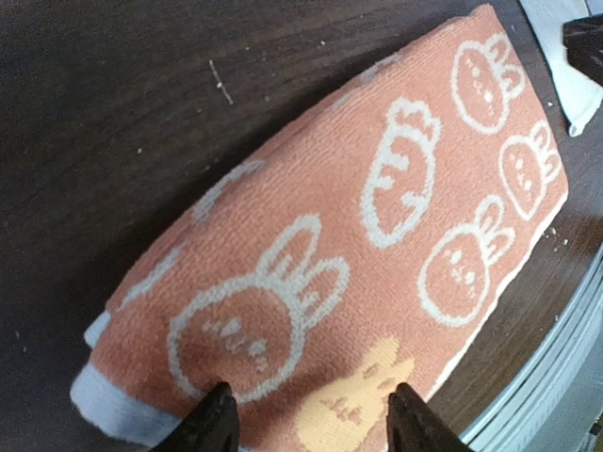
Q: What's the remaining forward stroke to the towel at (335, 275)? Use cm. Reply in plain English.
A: Approx. 2.6 cm.
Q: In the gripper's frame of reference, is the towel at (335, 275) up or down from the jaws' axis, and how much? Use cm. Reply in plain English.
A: Looks like 3.2 cm up.
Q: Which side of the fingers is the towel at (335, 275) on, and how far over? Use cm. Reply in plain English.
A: For the towel at (335, 275): 0.7 cm to the right.
